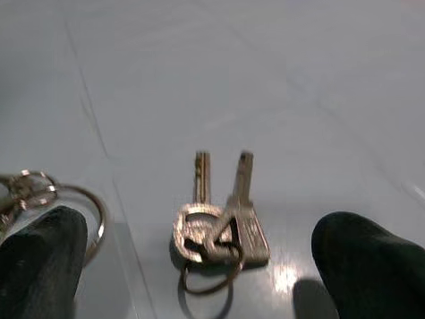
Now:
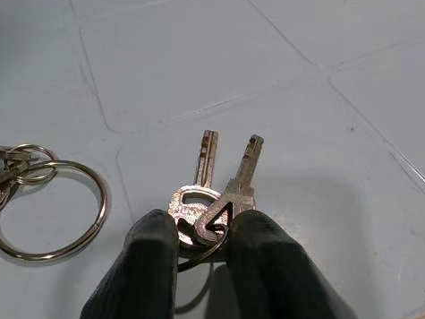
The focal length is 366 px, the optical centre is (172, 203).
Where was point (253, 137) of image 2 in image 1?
[243, 154]
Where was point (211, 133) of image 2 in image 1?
[203, 155]
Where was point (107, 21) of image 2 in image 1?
[105, 59]
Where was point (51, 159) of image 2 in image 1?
[52, 185]
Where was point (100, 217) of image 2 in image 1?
[99, 237]
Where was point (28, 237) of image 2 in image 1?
hidden
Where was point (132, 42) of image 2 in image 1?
[128, 76]
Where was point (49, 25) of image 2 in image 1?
[52, 65]
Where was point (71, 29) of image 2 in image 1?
[72, 67]
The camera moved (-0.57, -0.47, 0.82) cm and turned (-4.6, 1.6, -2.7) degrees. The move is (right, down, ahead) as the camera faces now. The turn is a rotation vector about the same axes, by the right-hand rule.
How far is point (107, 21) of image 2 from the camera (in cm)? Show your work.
Same point in image 1: (105, 59)
Lens distortion: small
With the camera's turn undone = (105, 59) rotated by (4.6, -1.6, 2.7) degrees = (100, 20)
Parallax in x = 100 - 107 = -7 px, too small to triangulate
Depth ≈ 19.6 cm
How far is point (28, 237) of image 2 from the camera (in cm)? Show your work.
Same point in image 1: hidden, so can't triangulate
Depth ≈ 11.8 cm
